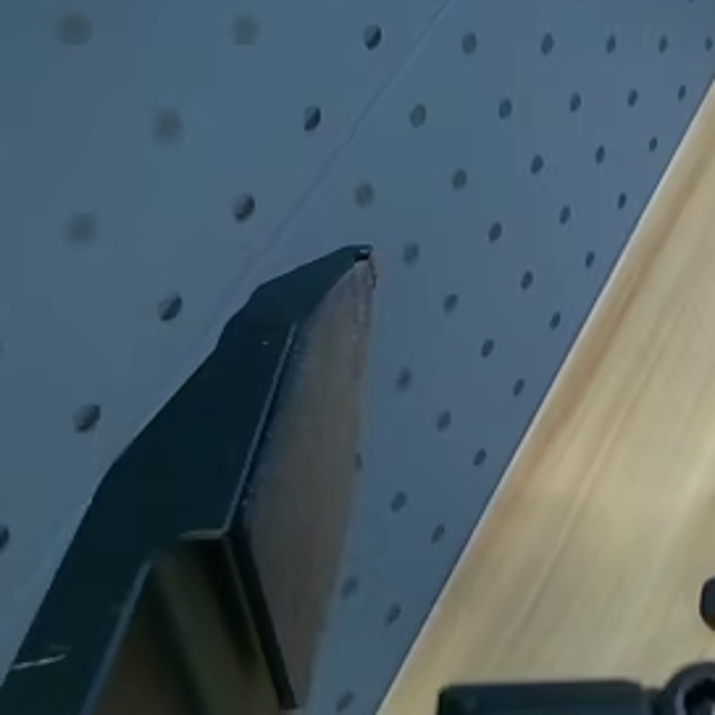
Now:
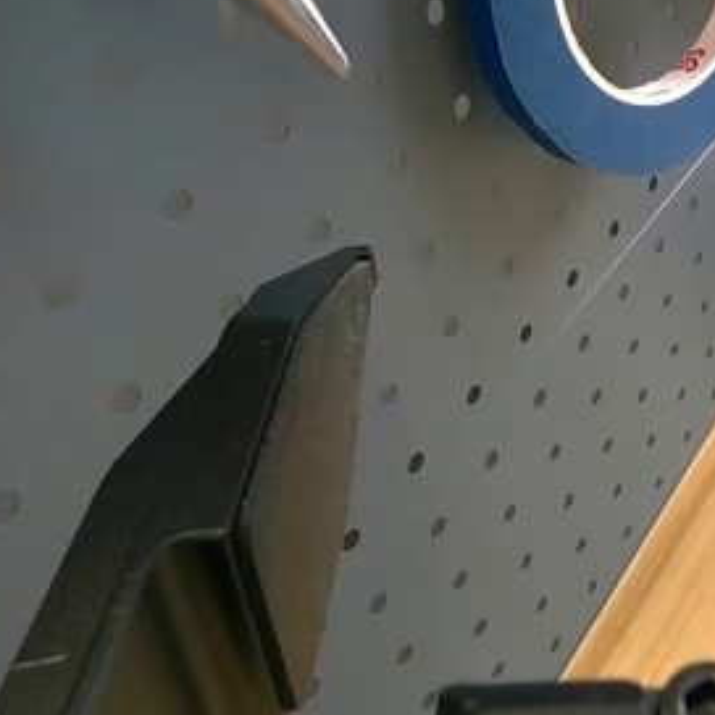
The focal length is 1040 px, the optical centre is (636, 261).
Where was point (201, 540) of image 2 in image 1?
on the gripper
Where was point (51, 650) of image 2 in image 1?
on the gripper
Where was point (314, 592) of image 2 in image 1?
on the gripper
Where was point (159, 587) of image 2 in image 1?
on the gripper
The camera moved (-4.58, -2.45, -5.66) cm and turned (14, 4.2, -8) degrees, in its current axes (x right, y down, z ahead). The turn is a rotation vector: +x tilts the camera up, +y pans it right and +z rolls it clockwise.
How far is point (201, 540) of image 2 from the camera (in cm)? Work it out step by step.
Match in image 1: it moves with the camera, so can't triangulate
Estimated depth ≈ 7.5 cm
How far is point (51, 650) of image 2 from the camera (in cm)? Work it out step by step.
Match in image 1: it moves with the camera, so can't triangulate
Estimated depth ≈ 6.7 cm
